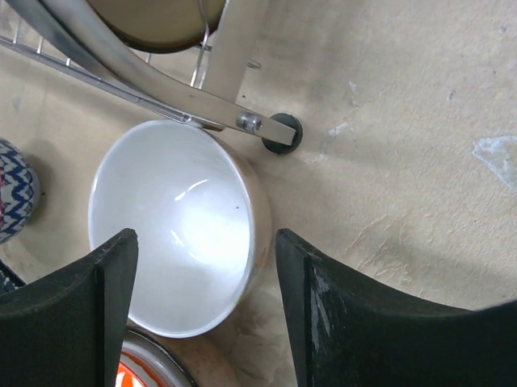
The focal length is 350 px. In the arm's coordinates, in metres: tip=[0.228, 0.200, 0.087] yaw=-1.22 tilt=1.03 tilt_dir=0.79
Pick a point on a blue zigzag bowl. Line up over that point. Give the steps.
Blue zigzag bowl: at (17, 192)
Going straight down, the gripper lands at: (259, 227)
Gap right in the image ≈ -0.224 m
Gap up in the image ≈ 0.021 m
Image right, in the arm's axes = (cos(yaw), sin(yaw)) = (cos(-1.22), sin(-1.22)) = (0.344, -0.939)
Image up, in the arm's axes = (-sin(yaw), cos(yaw)) = (0.939, 0.344)
Move = gap right * image right + gap up * image up = -0.224 * (0.344, -0.939) + 0.021 * (0.939, 0.344) = (-0.057, 0.218) m
New position = tip + move = (0.228, 0.200) + (-0.057, 0.218) = (0.171, 0.418) m
Length of the move = sqrt((-0.057)^2 + 0.218^2) = 0.225 m
Lined up before moving (within 0.02 m)? 0.225 >= 0.02, so no
